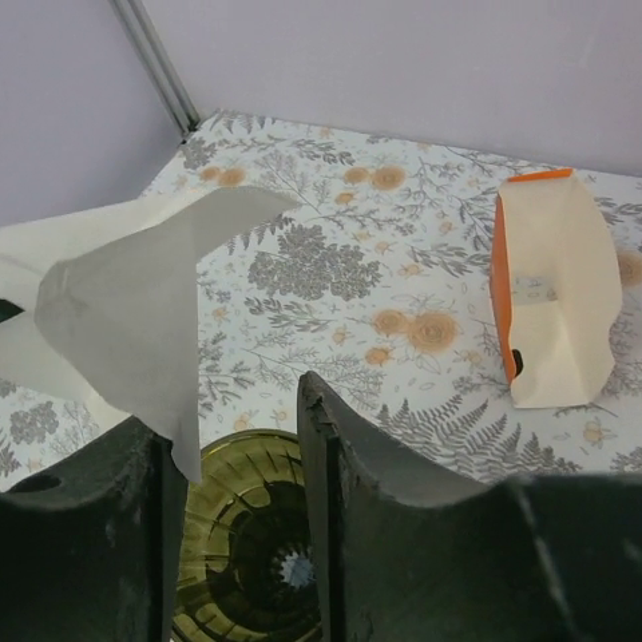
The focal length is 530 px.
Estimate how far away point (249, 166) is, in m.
0.721
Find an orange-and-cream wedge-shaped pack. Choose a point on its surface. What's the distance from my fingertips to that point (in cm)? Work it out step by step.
Where the fingertips would meet: pixel (244, 384), depth ≈ 14.9 cm
Orange-and-cream wedge-shaped pack: pixel (555, 288), depth ≈ 46.2 cm
Ahead = object depth - fingertip depth = 46.2 - 14.9 = 31.3 cm
Right of the fingertips ≈ 27.2 cm
Down from the fingertips ≈ -4.8 cm
Distance = √(ahead² + right² + down²) = √(31.3² + 27.2² + (-4.8)²) = 41.7 cm
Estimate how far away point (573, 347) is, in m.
0.437
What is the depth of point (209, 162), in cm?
75.8
